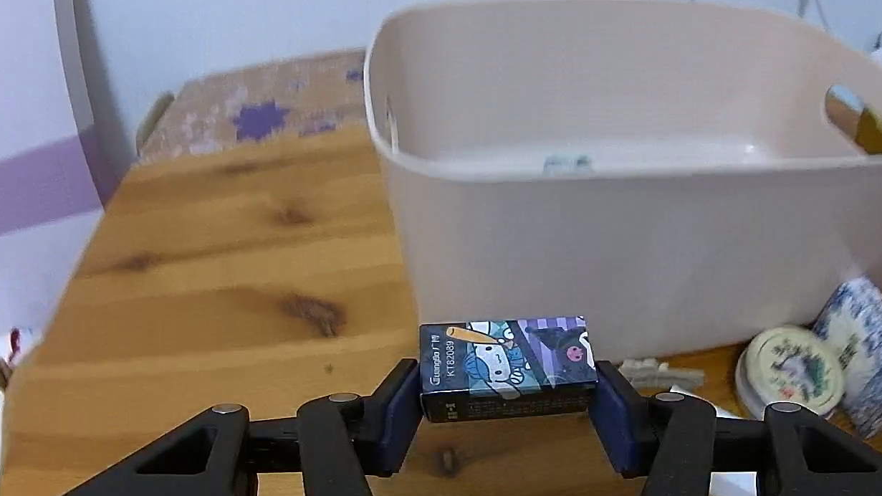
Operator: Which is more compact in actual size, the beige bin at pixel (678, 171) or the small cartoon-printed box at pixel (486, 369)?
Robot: The small cartoon-printed box
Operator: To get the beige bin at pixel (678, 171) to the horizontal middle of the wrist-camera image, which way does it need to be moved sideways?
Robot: Left
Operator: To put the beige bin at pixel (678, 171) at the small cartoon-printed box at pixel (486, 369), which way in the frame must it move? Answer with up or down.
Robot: Down
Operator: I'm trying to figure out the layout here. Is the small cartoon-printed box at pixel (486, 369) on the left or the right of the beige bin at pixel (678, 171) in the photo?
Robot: Left
